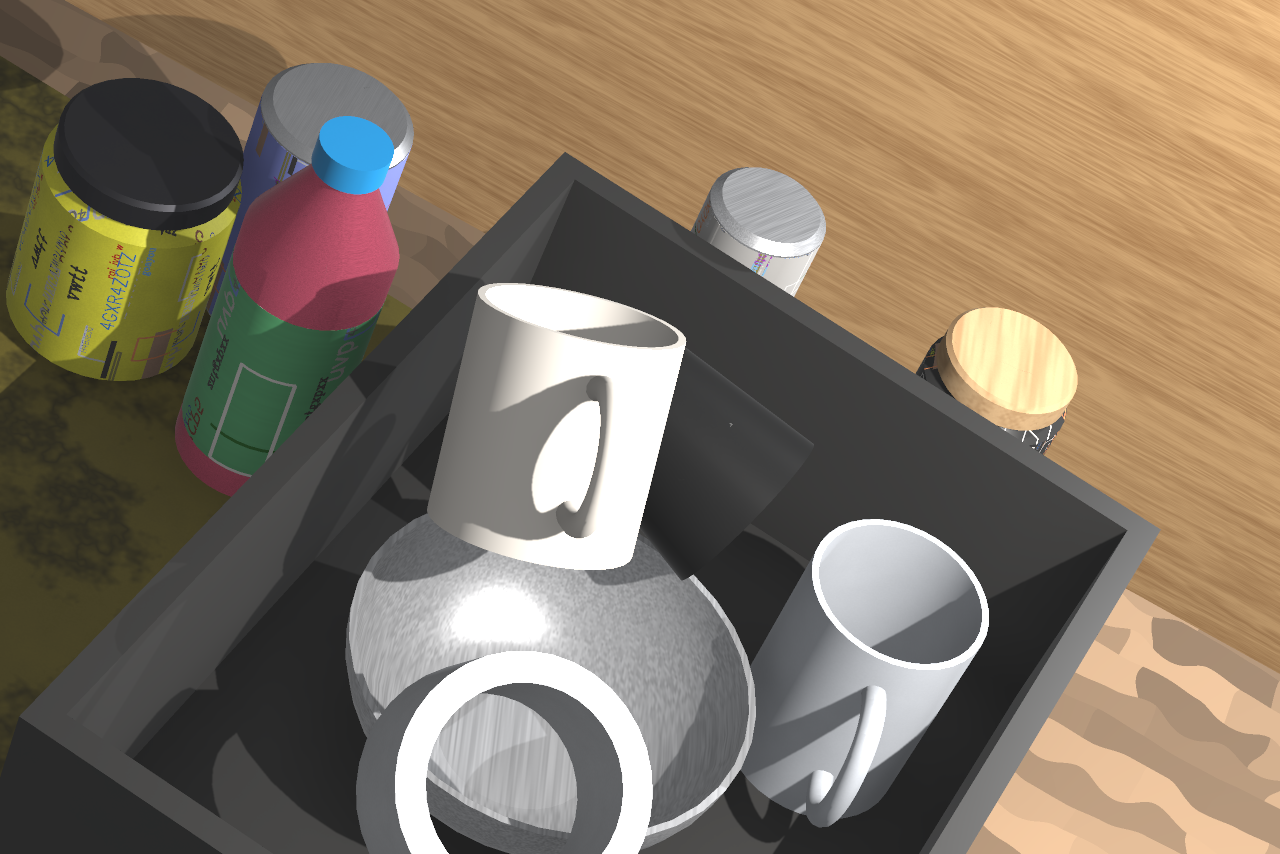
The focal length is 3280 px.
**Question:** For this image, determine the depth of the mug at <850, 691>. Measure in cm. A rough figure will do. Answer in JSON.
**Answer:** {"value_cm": 131}

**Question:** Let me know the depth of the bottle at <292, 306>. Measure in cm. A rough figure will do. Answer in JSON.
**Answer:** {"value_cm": 130}

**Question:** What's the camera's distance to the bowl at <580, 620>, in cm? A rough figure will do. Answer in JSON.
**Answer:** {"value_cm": 137}

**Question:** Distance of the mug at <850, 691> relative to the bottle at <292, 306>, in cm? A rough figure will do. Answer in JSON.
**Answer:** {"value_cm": 27}

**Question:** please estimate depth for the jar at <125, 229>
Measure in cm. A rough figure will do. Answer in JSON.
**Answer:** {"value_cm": 133}

